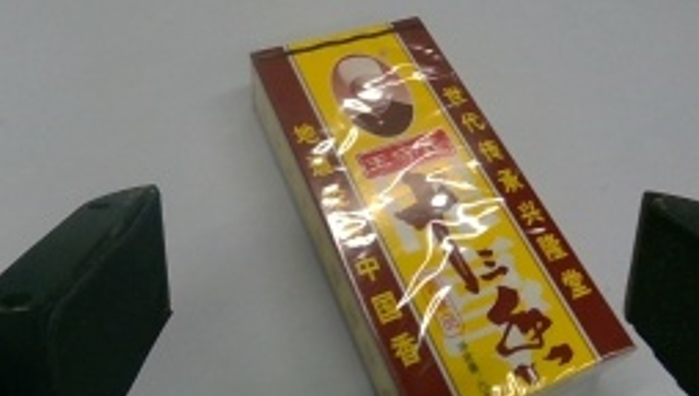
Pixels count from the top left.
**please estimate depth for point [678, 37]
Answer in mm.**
The camera is 241 mm from point [678, 37].

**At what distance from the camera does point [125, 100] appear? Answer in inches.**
Close to 7.7 in.

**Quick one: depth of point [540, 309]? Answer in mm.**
About 145 mm from the camera.

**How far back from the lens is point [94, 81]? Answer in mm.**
Its depth is about 198 mm.

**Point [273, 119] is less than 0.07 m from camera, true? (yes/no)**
No.

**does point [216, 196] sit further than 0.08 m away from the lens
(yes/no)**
Yes.

